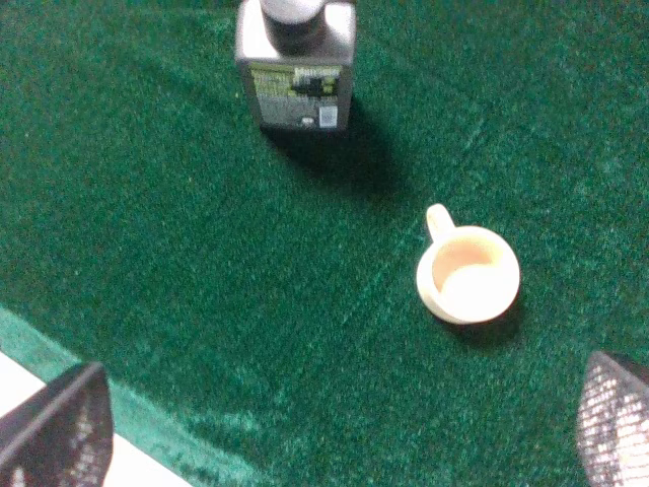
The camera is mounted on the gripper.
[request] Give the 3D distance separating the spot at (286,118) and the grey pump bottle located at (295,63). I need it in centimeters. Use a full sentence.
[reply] The distance from the spot at (286,118) to the grey pump bottle located at (295,63) is 7.7 cm.
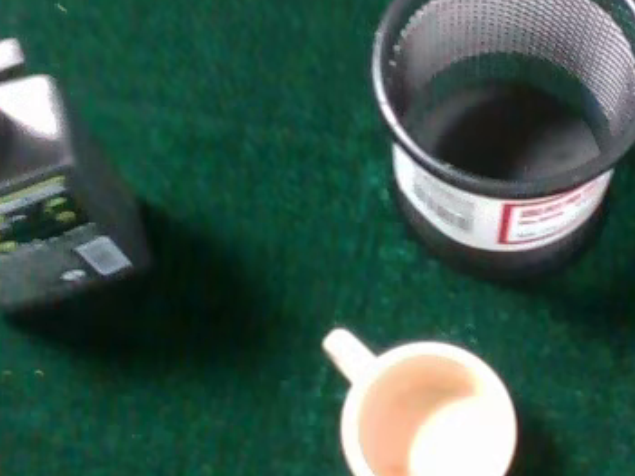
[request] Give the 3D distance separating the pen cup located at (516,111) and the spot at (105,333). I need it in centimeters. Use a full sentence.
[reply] The distance from the pen cup located at (516,111) to the spot at (105,333) is 18.1 cm.
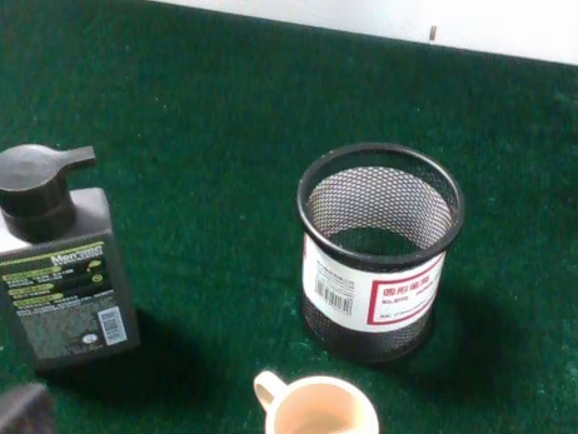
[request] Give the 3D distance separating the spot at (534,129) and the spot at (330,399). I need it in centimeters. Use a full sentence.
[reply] The distance from the spot at (534,129) to the spot at (330,399) is 31.2 cm.
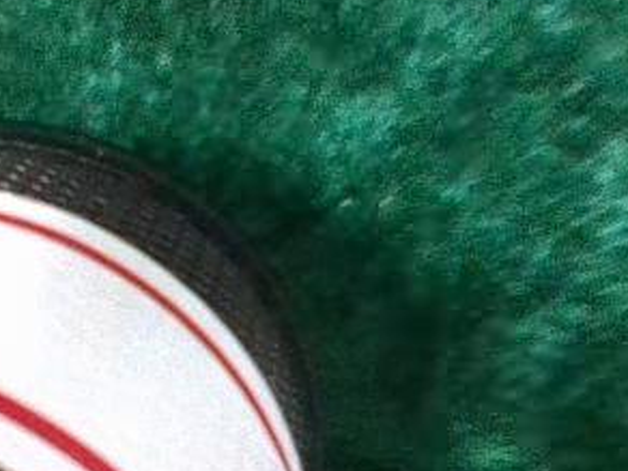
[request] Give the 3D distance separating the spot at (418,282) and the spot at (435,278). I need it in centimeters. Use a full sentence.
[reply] The distance from the spot at (418,282) to the spot at (435,278) is 0.3 cm.
